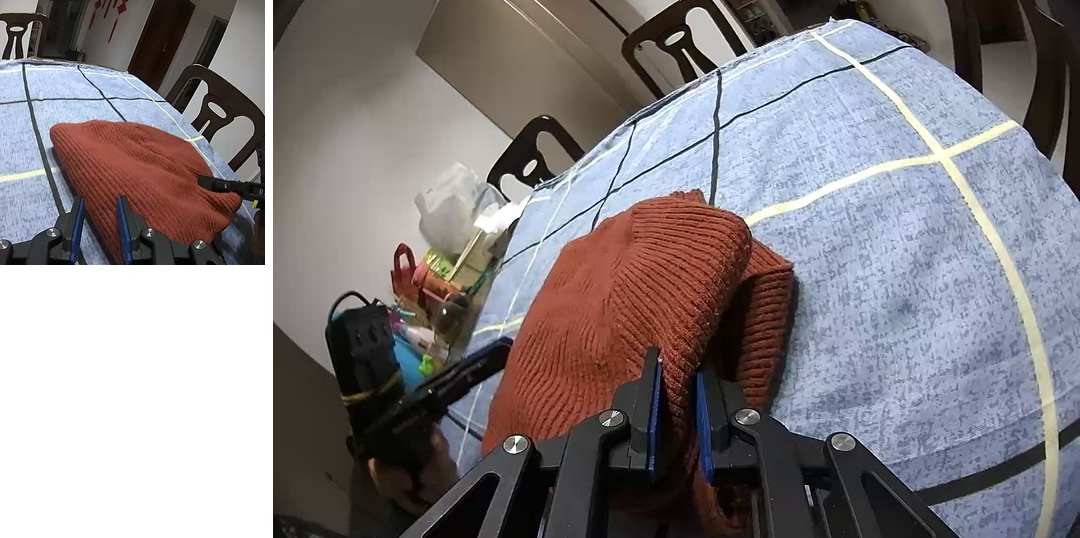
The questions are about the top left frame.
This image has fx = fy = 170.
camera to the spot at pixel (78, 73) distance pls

42.8 cm

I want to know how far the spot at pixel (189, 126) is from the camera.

45.0 cm

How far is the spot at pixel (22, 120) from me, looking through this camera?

20.7 cm

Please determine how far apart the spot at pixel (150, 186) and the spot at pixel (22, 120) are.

19.7 cm

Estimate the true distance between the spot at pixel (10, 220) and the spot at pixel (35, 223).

2.4 cm

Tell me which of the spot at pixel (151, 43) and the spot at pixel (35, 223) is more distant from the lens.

the spot at pixel (151, 43)

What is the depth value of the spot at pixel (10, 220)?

10.3 cm

